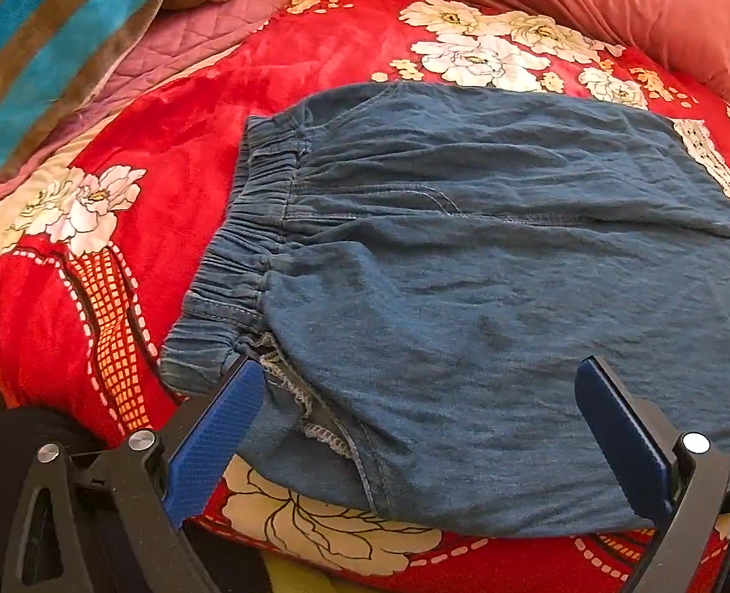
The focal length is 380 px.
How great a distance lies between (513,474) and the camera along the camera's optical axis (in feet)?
0.440

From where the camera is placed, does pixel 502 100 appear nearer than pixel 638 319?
No

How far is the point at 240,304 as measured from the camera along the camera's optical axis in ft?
0.544

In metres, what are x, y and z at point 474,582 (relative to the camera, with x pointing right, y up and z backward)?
(0.042, -0.128, -0.130)

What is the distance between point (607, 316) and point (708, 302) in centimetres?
8.7

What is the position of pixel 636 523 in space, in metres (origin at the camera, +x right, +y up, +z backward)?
(0.113, -0.106, -0.116)

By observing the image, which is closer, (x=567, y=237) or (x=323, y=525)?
(x=323, y=525)

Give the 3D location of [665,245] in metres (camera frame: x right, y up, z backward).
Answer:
(0.202, 0.030, -0.201)

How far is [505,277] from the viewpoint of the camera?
191mm

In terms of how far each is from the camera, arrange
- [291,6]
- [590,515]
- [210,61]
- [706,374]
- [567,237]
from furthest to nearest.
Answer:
1. [291,6]
2. [210,61]
3. [567,237]
4. [706,374]
5. [590,515]

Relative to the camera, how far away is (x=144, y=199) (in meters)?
0.230

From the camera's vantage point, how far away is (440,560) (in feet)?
0.440

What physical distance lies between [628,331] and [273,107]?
0.319 metres

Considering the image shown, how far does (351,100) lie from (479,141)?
0.346ft

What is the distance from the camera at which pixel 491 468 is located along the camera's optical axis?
0.444 ft

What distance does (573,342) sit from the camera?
167mm

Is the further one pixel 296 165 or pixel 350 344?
pixel 296 165

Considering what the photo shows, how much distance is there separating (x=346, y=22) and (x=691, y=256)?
488 mm

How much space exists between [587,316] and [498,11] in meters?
0.554

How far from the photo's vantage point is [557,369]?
160 millimetres

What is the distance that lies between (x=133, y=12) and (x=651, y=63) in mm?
733

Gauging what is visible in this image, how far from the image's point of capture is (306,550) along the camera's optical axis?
143 millimetres

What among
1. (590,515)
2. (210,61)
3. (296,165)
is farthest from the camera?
(210,61)
